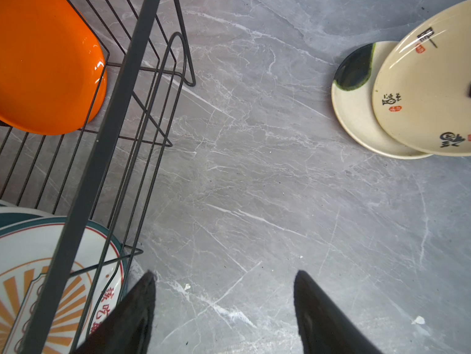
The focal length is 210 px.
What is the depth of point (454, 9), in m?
0.225
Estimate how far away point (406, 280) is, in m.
0.225
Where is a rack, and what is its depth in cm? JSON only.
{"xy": [8, 169], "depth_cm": 30.0}
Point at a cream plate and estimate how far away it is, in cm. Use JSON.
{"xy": [469, 41], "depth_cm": 22.7}
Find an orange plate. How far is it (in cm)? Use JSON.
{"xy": [24, 54], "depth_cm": 22.0}
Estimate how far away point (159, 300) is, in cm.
24.2
